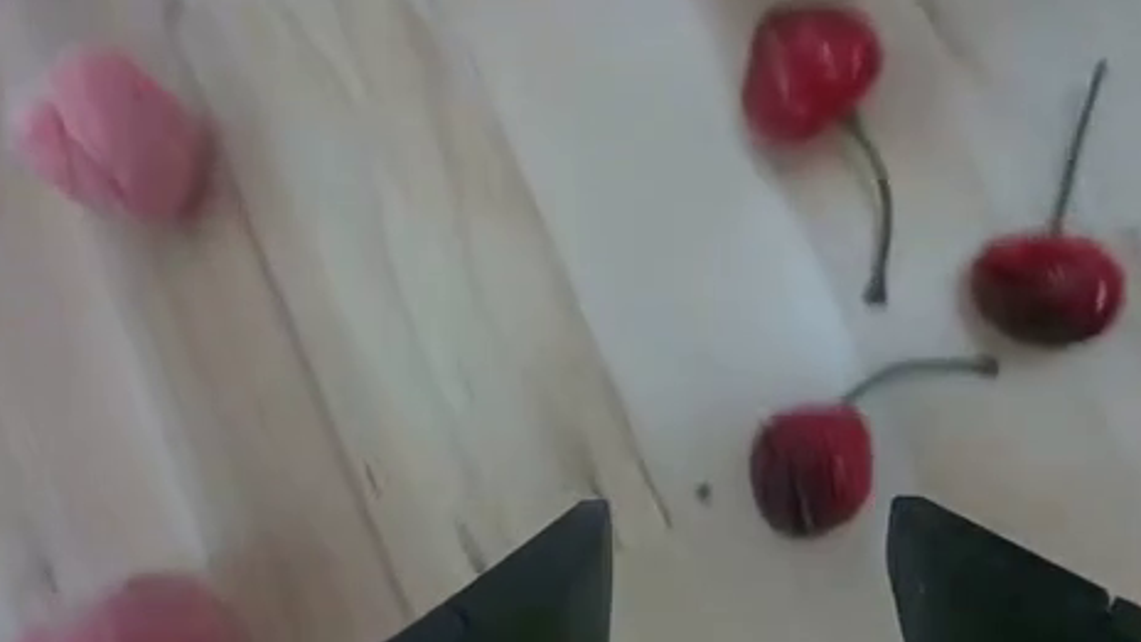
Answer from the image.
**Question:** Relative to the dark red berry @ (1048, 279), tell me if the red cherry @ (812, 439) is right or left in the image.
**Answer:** left

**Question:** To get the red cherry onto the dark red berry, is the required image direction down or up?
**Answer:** up

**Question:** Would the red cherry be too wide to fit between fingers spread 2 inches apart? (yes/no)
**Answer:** no

